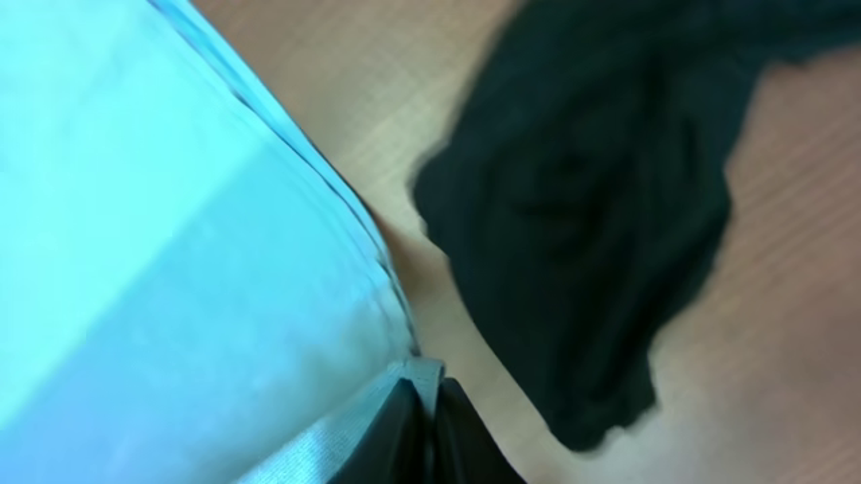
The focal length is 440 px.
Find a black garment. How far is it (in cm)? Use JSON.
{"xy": [572, 196], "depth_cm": 24.3}
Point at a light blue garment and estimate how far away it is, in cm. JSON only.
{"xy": [205, 315], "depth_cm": 28.3}
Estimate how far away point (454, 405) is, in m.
0.076
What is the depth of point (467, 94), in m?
0.251
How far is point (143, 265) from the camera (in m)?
0.284
